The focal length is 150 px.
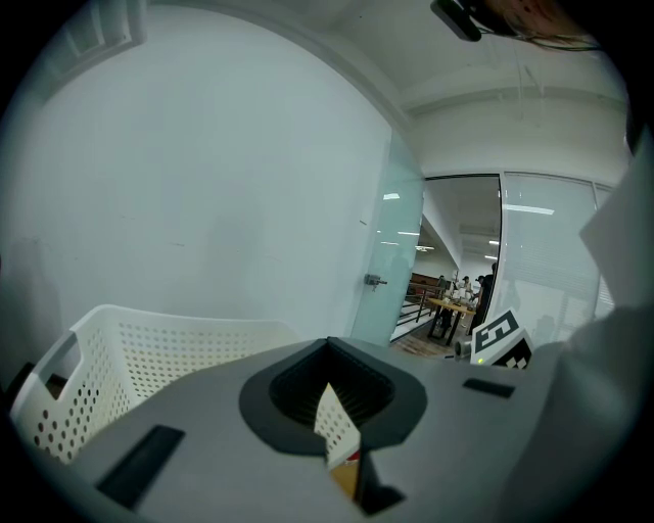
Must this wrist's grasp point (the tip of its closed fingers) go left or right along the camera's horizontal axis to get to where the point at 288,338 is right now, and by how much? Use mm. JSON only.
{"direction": "left", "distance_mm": 84}

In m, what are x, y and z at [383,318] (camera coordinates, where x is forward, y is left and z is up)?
(1.413, -0.550, -0.557)

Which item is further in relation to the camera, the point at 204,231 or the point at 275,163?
the point at 275,163

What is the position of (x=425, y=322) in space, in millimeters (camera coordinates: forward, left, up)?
(3404, -2500, -1556)

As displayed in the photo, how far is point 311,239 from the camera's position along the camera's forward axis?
88.0cm

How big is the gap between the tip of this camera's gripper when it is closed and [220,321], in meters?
0.239

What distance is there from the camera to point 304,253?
86.7cm

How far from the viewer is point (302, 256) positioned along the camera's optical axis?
86.7cm

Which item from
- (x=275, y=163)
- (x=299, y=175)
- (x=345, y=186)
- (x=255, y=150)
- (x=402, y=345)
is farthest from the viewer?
(x=402, y=345)

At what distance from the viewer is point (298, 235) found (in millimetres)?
827

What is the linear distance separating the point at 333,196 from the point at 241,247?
0.615 metres

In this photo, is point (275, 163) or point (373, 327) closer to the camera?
point (275, 163)

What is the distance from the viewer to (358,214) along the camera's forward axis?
108.6cm

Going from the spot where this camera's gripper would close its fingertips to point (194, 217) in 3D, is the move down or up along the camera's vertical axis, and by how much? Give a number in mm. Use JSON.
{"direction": "up", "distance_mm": 237}

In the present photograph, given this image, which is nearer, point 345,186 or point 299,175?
point 299,175

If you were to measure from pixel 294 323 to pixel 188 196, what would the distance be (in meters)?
0.857

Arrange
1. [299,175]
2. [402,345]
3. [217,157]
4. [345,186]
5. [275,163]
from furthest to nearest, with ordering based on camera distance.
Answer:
[402,345], [345,186], [299,175], [275,163], [217,157]

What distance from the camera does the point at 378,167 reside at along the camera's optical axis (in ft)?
3.780

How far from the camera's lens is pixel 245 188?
61.5 cm

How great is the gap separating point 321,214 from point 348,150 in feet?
1.716

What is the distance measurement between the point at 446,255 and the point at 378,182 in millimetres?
4288

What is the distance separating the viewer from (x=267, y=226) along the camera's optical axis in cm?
71.2

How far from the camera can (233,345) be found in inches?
9.82

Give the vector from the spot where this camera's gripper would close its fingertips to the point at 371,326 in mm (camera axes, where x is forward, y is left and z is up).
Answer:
(1181, -384, -528)

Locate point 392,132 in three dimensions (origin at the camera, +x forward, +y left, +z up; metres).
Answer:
(1.081, -0.585, 1.158)

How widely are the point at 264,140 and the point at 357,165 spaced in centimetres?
66.3

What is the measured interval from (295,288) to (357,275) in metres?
0.526
